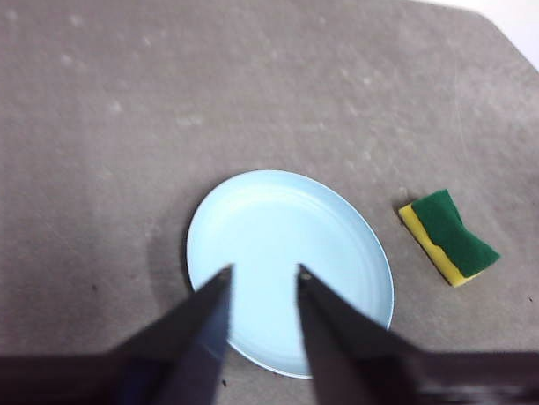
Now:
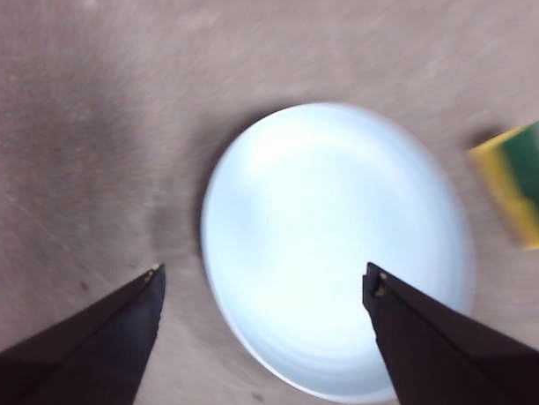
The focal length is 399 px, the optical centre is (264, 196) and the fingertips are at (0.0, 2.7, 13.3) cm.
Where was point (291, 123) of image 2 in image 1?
[255, 182]
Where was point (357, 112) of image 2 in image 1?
[307, 178]
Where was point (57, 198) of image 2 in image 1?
[81, 227]
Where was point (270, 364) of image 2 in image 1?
[241, 352]
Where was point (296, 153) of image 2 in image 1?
[259, 203]
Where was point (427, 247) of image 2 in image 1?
[361, 272]
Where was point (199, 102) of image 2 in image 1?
[188, 171]
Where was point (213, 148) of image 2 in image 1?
[197, 199]
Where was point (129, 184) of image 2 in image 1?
[134, 221]
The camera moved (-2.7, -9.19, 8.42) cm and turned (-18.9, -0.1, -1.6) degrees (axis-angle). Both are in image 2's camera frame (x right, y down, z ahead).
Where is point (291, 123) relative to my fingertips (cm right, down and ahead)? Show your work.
In image 1: (255, 182)
Lens distortion: small
With the camera's turn undone = (255, 182) rotated by (18.9, 0.1, 1.6) degrees = (257, 43)
Parallax in y = 43 - 123 = -80 px
Pixels from centre = 43 - 196 = -153 px
Depth = (focal length · move down - pixels from centre · move ahead) / parallax = (399 · (-9.19) - (-153) · 8.42) / (-80) = (-3666.81 - (-1288.26)) / (-80) = -2378.55 / (-80) = 29.7 cm
Right of the camera = (x - centre x) · depth / focal length = (291 - 264) · 29.7 / 399 = 2.0 cm
Down from the camera = (y - centre y) · depth / focal length = (123 - 196) · 29.7 / 399 = -5.4 cm
From the fingertips = (right, down, depth) - fingertips = (2.0, -5.4, 29.7) - (0.0, 2.7, 13.3) = (2.0, -8.1, 16.4) cm
Would the fingertips close on that exact spot? no
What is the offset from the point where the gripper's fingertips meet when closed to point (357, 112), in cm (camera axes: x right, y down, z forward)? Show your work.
In image 1: (307, 178)
Lens distortion: small
With the camera's turn undone = (307, 178) rotated by (18.9, 0.1, 1.6) degrees = (313, 40)
Parallax in y = 40 - 112 = -72 px
Pixels from centre = 40 - 196 = -156 px
Depth = (focal length · move down - pixels from centre · move ahead) / parallax = (399 · (-9.19) - (-156) · 8.42) / (-72) = (-3666.81 - (-1313.52)) / (-72) = -2353.29 / (-72) = 32.7 cm
Right of the camera = (x - centre x) · depth / focal length = (357 - 264) · 32.7 / 399 = 7.6 cm
Down from the camera = (y - centre y) · depth / focal length = (112 - 196) · 32.7 / 399 = -6.9 cm
From the fingertips = (right, down, depth) - fingertips = (7.6, -6.9, 32.7) - (0.0, 2.7, 13.3) = (7.6, -9.6, 19.4) cm
Would the fingertips close on that exact spot? no
